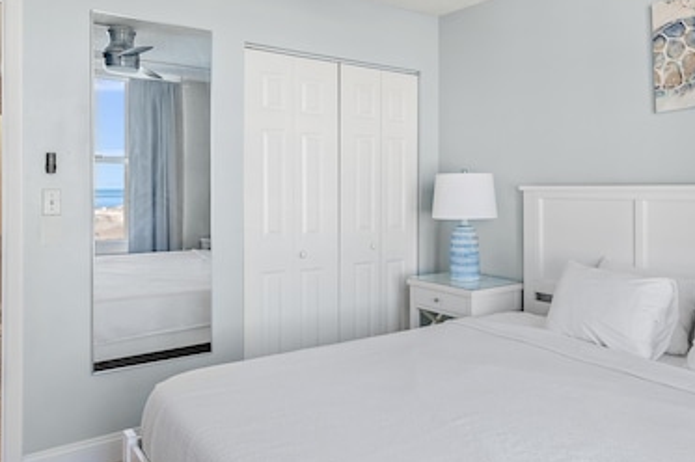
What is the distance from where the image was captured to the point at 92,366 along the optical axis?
2987 mm

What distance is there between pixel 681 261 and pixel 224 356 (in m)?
2.33

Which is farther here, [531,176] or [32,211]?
[531,176]

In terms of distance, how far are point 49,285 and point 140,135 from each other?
81 cm

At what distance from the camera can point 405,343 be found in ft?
8.26

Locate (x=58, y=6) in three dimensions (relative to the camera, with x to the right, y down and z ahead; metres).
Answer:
(-1.30, -1.02, 2.78)

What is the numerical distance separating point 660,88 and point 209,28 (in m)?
2.29

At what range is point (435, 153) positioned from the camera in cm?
409

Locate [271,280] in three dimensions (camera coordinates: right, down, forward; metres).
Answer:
(-0.42, 0.27, 3.47)

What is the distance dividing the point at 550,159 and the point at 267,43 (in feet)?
5.64

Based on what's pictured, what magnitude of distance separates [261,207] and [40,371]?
128cm

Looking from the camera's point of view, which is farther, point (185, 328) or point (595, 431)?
point (185, 328)

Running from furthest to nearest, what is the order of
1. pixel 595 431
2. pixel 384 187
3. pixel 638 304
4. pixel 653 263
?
pixel 384 187
pixel 653 263
pixel 638 304
pixel 595 431

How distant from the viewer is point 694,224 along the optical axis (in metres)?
2.53

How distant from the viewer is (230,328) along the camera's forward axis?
10.9ft

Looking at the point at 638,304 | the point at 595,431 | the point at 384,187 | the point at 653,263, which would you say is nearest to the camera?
the point at 595,431

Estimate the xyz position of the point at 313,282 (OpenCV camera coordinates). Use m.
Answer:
(-0.19, 0.30, 3.63)

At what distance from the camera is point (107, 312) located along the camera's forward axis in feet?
9.90

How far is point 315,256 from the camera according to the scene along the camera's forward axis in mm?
3626

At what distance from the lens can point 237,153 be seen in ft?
10.8

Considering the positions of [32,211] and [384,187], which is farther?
[384,187]

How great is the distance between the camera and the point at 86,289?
9.64 feet

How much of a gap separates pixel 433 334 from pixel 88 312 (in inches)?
63.0
